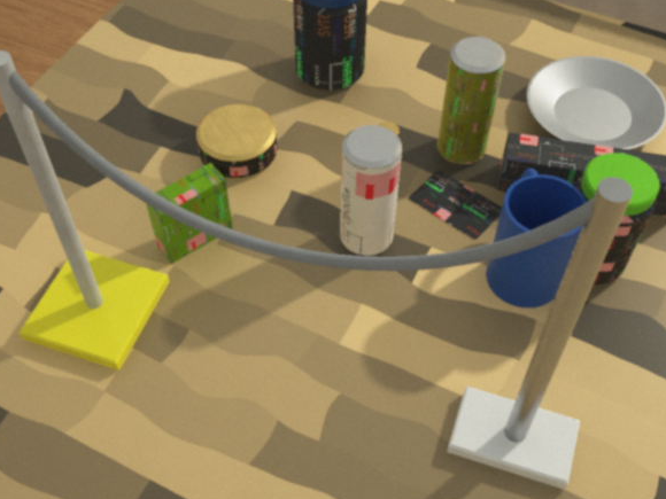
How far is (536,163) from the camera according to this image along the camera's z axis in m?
0.854

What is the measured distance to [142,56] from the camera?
3.358 feet

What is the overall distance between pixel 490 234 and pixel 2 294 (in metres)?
0.484

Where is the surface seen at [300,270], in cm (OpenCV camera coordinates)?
(-3.2, 2.0, 83.0)

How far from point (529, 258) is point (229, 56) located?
1.555ft

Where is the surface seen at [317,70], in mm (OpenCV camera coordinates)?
(-18, -203, 961)

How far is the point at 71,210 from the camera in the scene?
2.871 feet

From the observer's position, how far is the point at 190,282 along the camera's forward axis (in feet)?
2.690

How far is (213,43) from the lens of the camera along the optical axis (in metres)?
1.040

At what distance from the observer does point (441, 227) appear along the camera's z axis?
0.864 meters

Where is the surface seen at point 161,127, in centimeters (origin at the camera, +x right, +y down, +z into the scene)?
(-19.3, -13.7, 95.0)

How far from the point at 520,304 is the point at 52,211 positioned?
1.409 feet

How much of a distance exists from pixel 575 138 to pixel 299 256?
0.448 metres

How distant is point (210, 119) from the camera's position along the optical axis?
35.73 inches

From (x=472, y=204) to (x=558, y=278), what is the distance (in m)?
0.141

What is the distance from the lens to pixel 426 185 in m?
0.898

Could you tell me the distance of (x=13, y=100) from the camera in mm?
578
